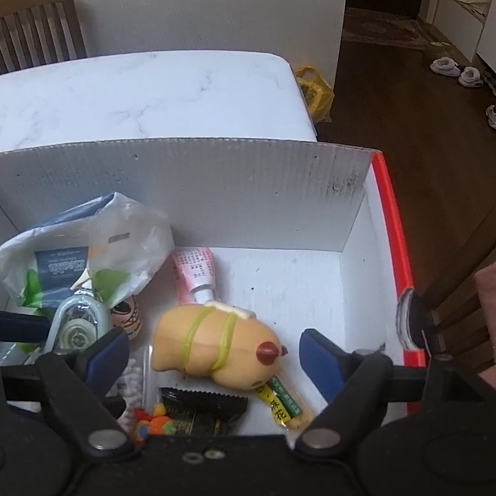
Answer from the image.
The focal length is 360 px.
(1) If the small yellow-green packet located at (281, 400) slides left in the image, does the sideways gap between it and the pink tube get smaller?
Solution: yes
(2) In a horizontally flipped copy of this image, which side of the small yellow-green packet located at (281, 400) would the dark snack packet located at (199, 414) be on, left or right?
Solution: right
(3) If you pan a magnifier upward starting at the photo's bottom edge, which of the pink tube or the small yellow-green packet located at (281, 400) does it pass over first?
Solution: the small yellow-green packet
